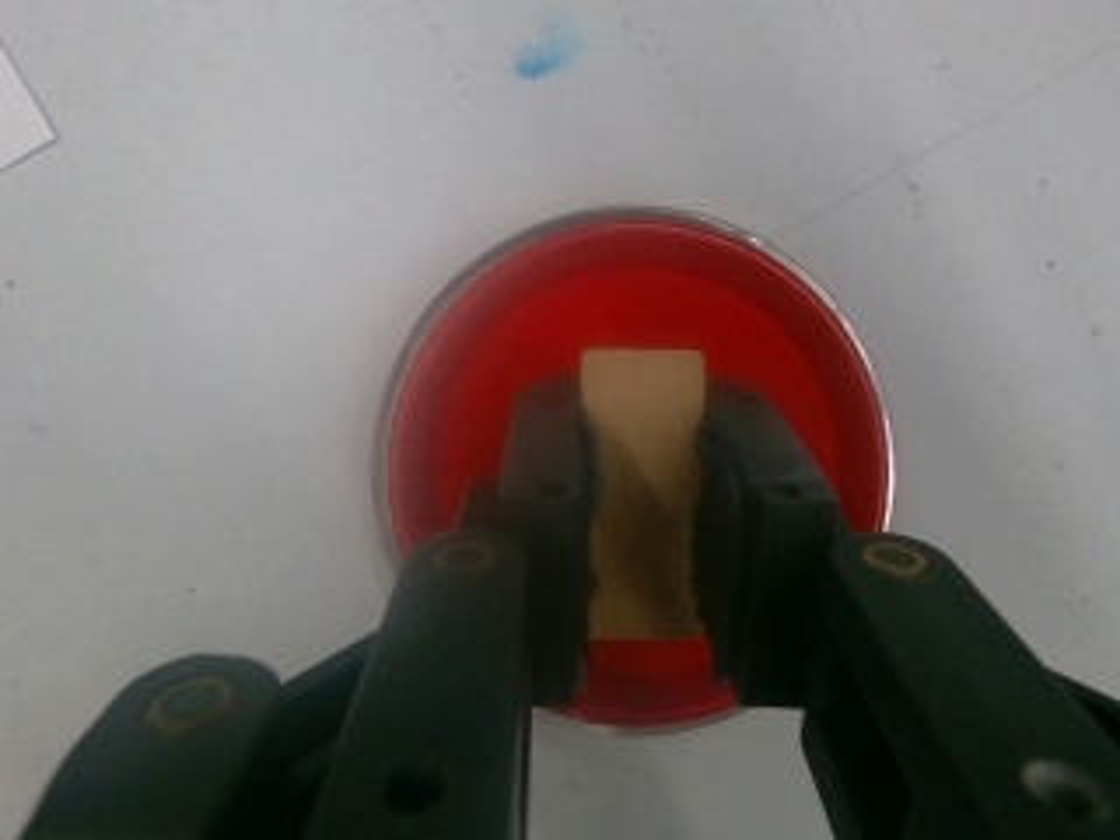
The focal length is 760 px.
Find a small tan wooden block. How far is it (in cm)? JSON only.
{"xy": [642, 390], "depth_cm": 9.5}
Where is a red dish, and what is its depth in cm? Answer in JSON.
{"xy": [617, 278], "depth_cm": 11.9}
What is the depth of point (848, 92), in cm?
13.4
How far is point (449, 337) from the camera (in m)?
0.11
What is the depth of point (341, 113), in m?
0.13
